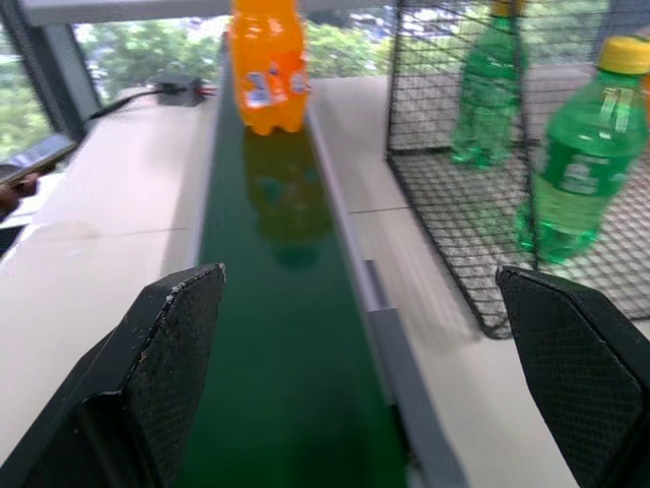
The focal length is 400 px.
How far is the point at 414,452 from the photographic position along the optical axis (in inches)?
5.33

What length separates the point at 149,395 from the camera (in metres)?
0.062

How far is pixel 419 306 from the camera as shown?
28.1 centimetres

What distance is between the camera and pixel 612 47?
0.755 ft

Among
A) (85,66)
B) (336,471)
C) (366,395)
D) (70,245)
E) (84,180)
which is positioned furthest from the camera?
(85,66)

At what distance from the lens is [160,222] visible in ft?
1.216

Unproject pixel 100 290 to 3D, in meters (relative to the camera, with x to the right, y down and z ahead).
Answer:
(-0.172, 0.033, 0.306)

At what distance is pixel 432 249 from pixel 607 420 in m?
0.271

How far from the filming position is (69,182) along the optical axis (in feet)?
1.413

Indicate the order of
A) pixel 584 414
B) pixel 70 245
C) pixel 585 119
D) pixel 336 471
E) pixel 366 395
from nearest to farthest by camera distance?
pixel 584 414 → pixel 336 471 → pixel 366 395 → pixel 585 119 → pixel 70 245

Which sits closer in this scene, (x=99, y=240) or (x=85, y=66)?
(x=99, y=240)

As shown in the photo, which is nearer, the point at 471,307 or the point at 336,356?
the point at 336,356

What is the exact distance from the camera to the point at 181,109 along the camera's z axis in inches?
22.21

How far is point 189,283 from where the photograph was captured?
8.0 cm

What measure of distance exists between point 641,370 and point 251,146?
29.8 cm

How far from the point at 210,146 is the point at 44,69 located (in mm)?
680

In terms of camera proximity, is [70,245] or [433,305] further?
[70,245]

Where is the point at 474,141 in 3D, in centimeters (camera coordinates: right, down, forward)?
(15.2, -10.6, 40.2)

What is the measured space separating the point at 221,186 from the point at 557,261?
261 mm

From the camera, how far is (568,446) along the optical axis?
7.3 centimetres

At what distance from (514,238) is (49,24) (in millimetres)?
864

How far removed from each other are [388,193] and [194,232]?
21.2 centimetres

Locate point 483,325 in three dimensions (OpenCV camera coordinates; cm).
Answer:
(10.6, 5.2, 26.5)
